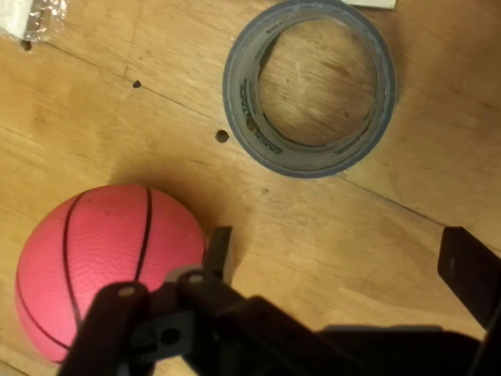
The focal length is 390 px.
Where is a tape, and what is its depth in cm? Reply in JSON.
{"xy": [294, 159], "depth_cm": 22.8}
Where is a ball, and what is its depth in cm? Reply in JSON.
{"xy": [121, 234], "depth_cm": 22.6}
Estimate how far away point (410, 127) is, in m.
0.241
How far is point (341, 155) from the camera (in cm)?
21.6
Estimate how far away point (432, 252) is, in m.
0.265
